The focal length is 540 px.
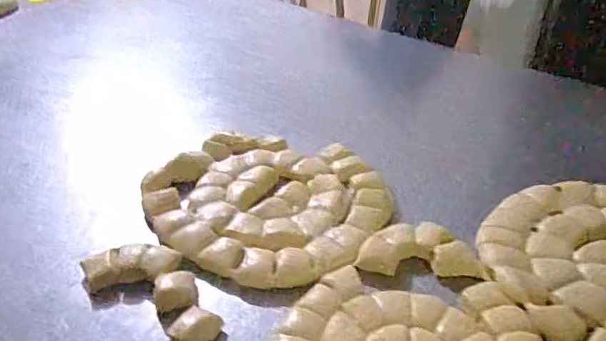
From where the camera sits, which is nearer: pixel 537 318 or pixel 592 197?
pixel 537 318

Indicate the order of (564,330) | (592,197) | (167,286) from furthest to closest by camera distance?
(592,197), (167,286), (564,330)

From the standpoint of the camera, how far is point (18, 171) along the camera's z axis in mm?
1190

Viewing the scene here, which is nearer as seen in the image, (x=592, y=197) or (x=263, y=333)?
(x=263, y=333)

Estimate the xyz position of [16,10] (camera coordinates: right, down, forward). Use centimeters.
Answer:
(-72.2, -40.2, 137.8)

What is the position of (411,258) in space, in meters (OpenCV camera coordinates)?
(0.127, 0.103, 0.626)

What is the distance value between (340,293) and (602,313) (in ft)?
0.879

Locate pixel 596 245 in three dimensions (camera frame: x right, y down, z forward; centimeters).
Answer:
(34.6, 8.8, 62.7)

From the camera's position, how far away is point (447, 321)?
533mm

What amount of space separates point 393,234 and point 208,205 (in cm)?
24.0

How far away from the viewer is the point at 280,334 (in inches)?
21.02

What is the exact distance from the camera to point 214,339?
553 millimetres

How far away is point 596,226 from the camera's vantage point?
0.653m

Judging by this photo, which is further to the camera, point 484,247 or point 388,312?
point 484,247

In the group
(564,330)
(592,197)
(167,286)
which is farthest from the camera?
(592,197)

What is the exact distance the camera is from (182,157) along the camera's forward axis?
0.783 metres

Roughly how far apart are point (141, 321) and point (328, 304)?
198 millimetres

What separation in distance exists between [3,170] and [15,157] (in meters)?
0.037

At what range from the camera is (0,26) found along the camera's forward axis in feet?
4.211

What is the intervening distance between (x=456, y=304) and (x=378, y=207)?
0.179 meters

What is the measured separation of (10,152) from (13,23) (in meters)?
0.343

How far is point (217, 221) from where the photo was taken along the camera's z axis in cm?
67.0

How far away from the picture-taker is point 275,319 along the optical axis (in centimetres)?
56.8
